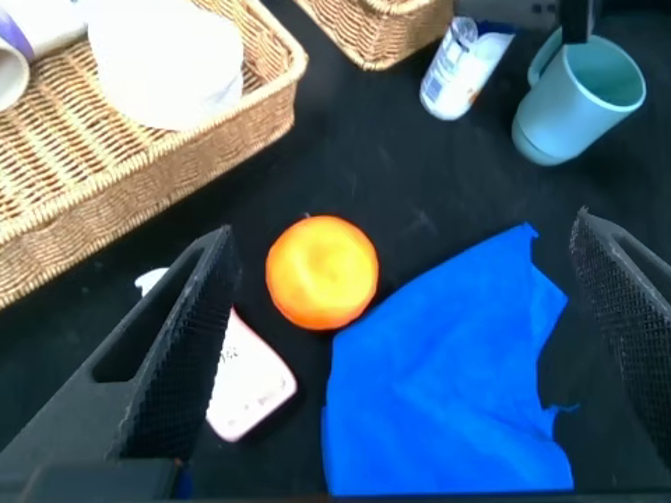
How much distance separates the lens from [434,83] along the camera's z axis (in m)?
0.39

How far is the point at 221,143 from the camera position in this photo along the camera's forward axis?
1.034ft

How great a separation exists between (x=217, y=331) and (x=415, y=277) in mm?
251

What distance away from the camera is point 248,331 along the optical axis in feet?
0.92

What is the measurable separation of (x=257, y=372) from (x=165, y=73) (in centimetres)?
21.0

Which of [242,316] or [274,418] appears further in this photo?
[242,316]

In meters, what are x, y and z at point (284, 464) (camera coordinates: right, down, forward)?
(-0.031, 0.130, 0.278)

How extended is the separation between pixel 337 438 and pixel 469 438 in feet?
0.27

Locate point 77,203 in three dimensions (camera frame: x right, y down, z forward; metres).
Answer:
(-0.140, -0.026, 0.255)

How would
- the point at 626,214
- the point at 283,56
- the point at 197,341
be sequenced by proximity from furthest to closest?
the point at 626,214 > the point at 283,56 > the point at 197,341

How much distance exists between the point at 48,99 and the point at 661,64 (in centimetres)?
65.6

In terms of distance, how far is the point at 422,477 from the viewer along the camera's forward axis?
0.26 meters

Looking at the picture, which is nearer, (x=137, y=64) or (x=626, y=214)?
(x=137, y=64)

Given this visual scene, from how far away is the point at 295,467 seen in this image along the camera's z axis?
279 mm

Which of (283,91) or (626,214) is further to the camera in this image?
(626,214)

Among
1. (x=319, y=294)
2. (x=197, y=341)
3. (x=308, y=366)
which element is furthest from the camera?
(x=308, y=366)

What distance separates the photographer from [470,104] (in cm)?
40.9

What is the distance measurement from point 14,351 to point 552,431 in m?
0.35

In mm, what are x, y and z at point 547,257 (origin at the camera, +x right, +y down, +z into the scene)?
(185, 5, 381)

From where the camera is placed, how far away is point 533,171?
417 millimetres

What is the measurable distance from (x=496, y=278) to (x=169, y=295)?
0.28 m

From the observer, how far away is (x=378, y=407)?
0.27 meters

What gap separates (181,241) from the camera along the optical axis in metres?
0.32
